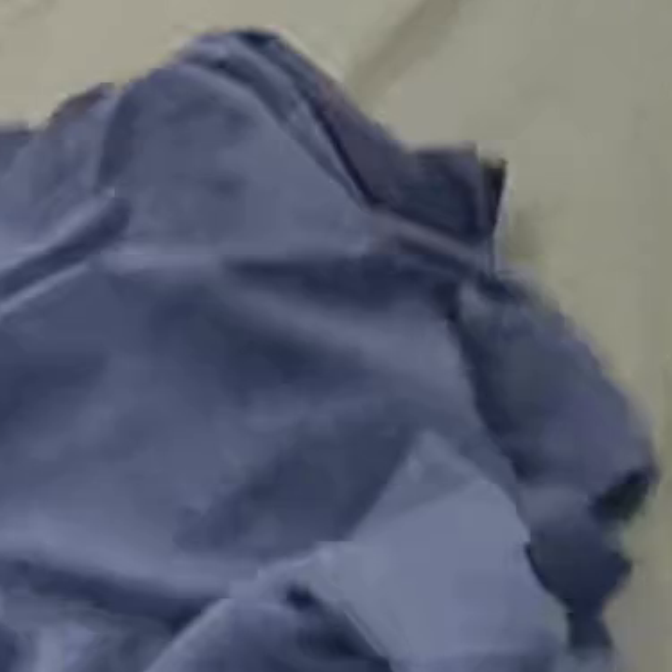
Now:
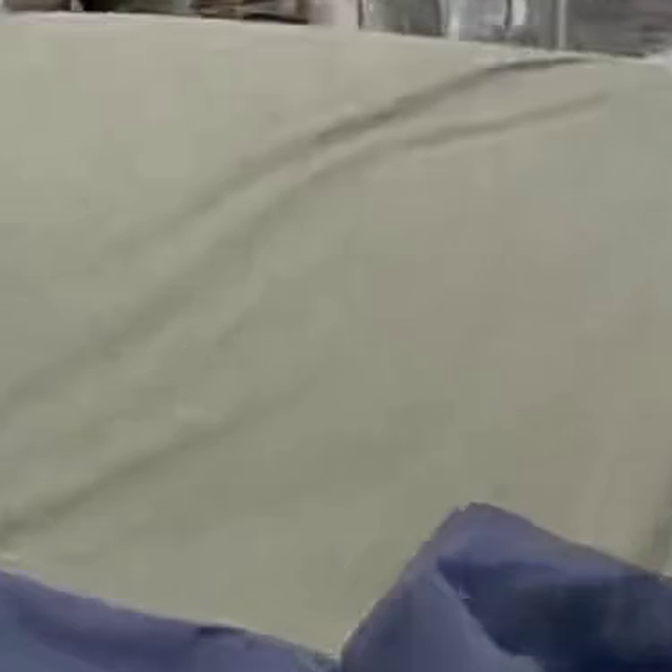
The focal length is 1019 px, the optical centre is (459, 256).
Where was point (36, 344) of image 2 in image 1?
out of view
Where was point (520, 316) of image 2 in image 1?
[252, 1]
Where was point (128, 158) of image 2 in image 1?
out of view
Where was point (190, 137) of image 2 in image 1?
out of view
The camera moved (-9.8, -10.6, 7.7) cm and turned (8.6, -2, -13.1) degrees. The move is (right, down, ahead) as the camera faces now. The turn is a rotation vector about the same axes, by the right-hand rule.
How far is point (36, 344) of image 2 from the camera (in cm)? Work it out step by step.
Match in image 1: out of view, so can't triangulate
Depth ≈ 43.4 cm
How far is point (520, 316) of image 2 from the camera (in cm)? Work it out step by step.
Match in image 1: (252, 1)
Lens distortion: too large to triangulate
Depth ≈ 48.4 cm
